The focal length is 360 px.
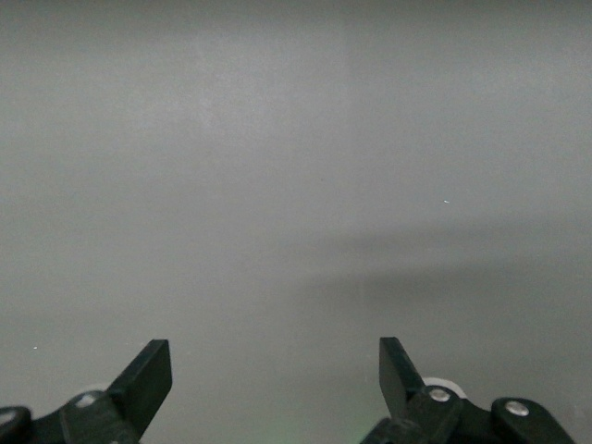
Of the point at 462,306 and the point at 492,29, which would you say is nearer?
the point at 492,29

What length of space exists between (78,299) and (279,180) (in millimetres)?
395

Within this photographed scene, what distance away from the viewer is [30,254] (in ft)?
1.918

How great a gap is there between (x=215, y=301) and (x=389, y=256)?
294 mm

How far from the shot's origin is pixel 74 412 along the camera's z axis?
102 millimetres

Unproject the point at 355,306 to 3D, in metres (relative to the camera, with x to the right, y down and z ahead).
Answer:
(0.093, 0.132, 0.588)

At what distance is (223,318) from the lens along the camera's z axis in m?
0.598

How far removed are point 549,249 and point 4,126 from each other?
0.867 m

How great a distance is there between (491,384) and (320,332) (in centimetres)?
30.9

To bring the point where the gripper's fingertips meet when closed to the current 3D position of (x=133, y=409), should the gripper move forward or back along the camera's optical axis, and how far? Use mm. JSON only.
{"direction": "back", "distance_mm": 46}

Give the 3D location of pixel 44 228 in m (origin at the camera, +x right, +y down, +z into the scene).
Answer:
(-0.411, 0.005, 0.575)

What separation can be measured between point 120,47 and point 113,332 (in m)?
0.455

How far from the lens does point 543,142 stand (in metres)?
0.528

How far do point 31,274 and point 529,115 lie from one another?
823 mm

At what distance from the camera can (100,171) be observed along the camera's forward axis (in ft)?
1.818

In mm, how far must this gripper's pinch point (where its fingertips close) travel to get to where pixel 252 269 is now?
421

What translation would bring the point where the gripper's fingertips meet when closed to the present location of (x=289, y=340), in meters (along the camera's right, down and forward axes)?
(-0.006, 0.131, 0.439)

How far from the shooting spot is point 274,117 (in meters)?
0.531

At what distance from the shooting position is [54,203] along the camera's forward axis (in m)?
0.566

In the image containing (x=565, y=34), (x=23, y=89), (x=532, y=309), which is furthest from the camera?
(x=532, y=309)

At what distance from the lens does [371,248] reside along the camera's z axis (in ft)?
1.861

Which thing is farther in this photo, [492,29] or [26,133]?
[26,133]

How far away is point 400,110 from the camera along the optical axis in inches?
20.66

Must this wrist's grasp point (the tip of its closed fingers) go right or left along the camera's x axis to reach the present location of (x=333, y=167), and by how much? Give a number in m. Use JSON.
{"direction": "right", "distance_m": 0.063}

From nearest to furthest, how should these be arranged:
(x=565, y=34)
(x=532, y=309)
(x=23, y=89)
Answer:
(x=565, y=34) < (x=23, y=89) < (x=532, y=309)

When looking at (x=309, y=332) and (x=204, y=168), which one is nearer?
(x=204, y=168)

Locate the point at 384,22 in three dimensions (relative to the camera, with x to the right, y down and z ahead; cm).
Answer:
(12.1, -28.7, 50.2)
